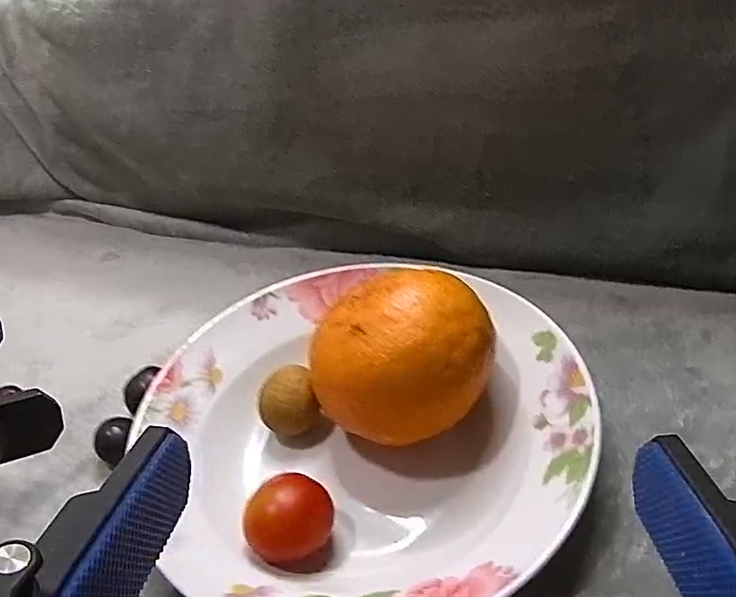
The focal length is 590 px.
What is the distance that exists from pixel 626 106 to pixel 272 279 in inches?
8.32

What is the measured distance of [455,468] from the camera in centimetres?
21.9

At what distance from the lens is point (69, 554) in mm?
75

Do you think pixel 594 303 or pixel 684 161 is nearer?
pixel 684 161

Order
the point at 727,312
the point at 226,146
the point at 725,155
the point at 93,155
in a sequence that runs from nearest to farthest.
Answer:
the point at 725,155 → the point at 727,312 → the point at 226,146 → the point at 93,155

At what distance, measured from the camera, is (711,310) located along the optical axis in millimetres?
258

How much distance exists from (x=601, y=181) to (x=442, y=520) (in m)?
0.176

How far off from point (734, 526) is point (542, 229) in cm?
23.7

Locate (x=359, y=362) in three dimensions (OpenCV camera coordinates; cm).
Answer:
(-0.3, 2.1, 19.9)

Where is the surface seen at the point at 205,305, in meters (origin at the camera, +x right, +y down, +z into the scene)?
(-0.093, 0.004, 0.328)

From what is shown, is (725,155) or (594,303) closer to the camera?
(725,155)

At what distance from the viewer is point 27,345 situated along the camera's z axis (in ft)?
1.073

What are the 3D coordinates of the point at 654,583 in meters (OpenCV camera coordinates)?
(0.096, 0.099, 0.168)

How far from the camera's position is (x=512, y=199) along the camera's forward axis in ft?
0.966

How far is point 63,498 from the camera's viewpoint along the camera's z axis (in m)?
0.236

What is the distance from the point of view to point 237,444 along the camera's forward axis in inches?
9.45

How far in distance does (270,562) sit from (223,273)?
200 millimetres

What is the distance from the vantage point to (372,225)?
33.6cm

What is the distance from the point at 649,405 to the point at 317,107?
214mm

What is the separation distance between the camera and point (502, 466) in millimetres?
210

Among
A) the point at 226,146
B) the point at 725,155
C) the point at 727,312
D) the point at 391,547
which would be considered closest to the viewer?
the point at 391,547

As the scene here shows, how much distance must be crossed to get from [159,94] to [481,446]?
26.8cm

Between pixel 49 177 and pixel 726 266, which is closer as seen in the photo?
pixel 726 266
